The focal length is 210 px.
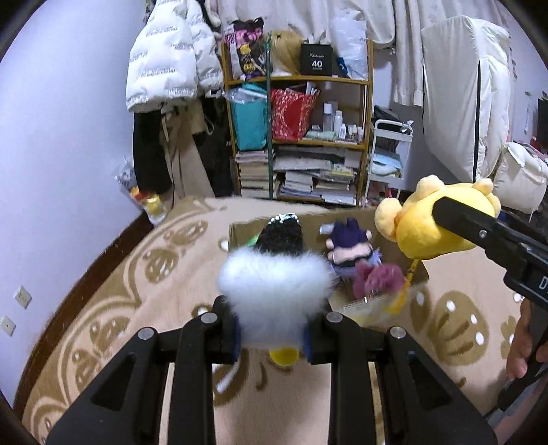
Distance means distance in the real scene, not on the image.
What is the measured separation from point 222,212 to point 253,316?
1.508 ft

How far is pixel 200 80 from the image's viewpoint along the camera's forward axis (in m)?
0.727

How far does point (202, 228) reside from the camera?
48.0cm

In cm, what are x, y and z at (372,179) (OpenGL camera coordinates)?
(50.2, 21.9, -95.2)

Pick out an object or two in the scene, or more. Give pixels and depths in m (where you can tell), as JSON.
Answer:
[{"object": "blanket", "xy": [115, 276], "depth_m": 0.369}, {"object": "cardboard box", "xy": [408, 264]}, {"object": "white-and-black fluffy toy", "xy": [274, 288], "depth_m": 0.090}]

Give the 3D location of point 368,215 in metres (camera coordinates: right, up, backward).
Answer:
(0.153, 0.013, -0.308)

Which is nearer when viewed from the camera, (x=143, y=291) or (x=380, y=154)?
(x=143, y=291)

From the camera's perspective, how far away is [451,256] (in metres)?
0.351

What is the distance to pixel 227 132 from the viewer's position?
3.615 ft

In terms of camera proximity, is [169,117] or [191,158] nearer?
[169,117]

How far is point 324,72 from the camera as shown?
75.3 cm

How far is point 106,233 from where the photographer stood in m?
0.921

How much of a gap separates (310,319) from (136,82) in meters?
0.885

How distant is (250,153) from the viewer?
3.353 ft

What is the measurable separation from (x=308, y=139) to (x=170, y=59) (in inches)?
28.58

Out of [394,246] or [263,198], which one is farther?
[263,198]

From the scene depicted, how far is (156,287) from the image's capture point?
13.77 inches

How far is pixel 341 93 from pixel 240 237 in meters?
1.112
